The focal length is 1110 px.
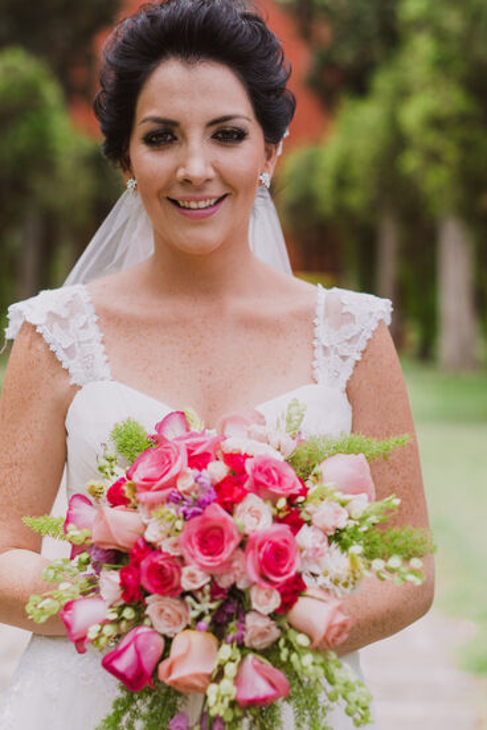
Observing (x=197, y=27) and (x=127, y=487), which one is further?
(x=197, y=27)

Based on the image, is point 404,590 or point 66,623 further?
point 404,590

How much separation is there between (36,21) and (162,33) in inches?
1084

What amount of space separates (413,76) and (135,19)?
19.7 meters

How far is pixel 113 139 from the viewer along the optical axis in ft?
8.08

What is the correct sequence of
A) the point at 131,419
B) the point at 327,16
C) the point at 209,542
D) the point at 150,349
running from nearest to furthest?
the point at 209,542
the point at 131,419
the point at 150,349
the point at 327,16

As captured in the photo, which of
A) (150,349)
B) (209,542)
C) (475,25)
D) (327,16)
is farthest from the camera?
(327,16)

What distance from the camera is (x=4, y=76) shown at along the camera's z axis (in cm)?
2280

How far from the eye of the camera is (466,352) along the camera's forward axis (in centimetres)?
2586

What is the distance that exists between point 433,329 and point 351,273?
7.82m

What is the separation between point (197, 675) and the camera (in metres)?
1.68

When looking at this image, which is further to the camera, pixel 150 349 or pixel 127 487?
pixel 150 349

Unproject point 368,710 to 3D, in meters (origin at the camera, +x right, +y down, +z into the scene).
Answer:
(0.20, 0.55, 1.74)

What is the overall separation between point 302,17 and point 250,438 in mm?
30968

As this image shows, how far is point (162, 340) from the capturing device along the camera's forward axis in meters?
2.39

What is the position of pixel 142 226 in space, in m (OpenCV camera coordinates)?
(-0.26, -0.35, 2.87)

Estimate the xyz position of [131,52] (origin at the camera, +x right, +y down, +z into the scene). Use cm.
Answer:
(-23, -64, 233)

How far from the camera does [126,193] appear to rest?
279cm

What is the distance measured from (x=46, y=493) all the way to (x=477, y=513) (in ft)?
23.9

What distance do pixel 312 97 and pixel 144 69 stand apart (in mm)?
33735

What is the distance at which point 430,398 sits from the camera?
1957cm

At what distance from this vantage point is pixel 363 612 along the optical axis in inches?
84.6

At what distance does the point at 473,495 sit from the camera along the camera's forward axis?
32.9 ft
